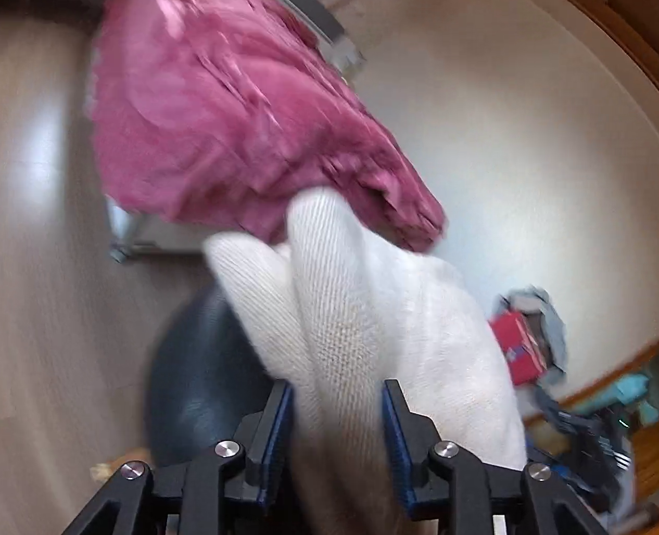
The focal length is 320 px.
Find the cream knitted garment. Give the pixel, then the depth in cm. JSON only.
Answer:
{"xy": [342, 335], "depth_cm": 10.1}

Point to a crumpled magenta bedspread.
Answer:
(238, 111)

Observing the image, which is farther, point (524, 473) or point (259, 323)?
point (259, 323)

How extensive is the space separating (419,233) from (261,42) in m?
1.120

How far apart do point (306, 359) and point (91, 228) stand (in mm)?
728

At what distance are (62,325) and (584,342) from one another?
9.759 feet

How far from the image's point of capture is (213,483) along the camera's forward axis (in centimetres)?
5.5

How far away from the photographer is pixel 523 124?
7.052ft

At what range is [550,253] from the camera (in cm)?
208.7

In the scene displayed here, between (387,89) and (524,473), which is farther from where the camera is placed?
(387,89)

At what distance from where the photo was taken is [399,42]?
103.51 inches

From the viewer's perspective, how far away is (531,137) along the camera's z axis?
212.5cm

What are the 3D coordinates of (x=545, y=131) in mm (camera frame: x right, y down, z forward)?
(1775, -1197, 2057)

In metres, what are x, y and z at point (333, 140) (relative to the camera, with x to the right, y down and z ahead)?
(0.008, -0.244, 0.582)

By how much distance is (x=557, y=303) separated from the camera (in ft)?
6.731

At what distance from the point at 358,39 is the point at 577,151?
2224 millimetres

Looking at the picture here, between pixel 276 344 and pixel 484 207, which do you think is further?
pixel 484 207

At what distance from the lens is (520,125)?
85.17 inches

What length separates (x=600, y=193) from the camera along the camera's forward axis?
1.845 metres
